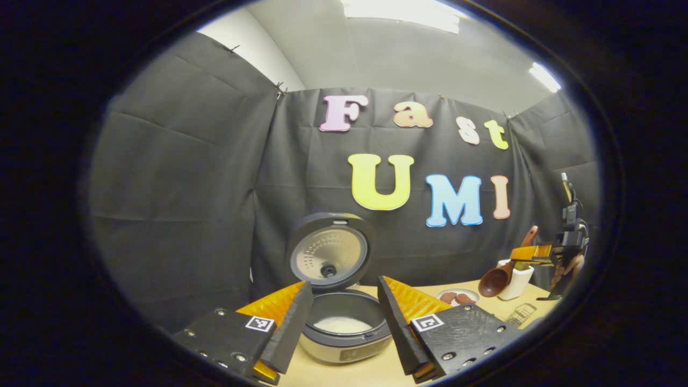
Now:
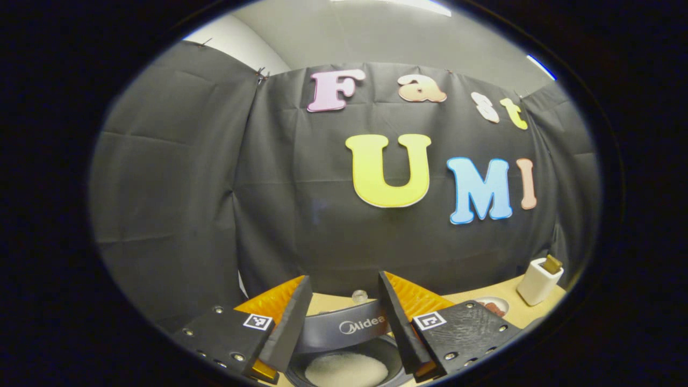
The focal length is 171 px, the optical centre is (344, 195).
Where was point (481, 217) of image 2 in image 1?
[453, 222]
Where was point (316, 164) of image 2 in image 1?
[324, 174]
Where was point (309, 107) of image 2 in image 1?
[321, 127]
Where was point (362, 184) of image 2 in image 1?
[358, 191]
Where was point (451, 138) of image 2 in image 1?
[432, 158]
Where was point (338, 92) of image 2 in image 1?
[345, 116]
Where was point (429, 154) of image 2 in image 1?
[412, 171]
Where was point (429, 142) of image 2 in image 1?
[412, 161]
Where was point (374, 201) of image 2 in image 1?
[366, 204]
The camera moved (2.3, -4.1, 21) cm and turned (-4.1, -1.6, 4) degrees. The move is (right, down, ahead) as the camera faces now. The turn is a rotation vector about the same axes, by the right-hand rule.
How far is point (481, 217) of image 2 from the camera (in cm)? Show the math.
Same point in image 1: (453, 222)
Lens distortion: too large to triangulate
Estimated depth ≈ 57.3 cm
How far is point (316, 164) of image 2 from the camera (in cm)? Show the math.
Same point in image 1: (324, 174)
Lens distortion: small
Without the rotation = (324, 174) rotated by (4.1, 1.6, -4) degrees = (327, 163)
Shift in x = 327 - 316 = 11 px
Pixels from centre = 327 - 344 = -17 px
Depth = (focal length * move right - pixels from centre * move ahead) / shift = (171 * 2.3 - (-17) * 21) / 11 = (393.3 - (-357)) / 11 = 750.3 / 11 = 68.2 cm
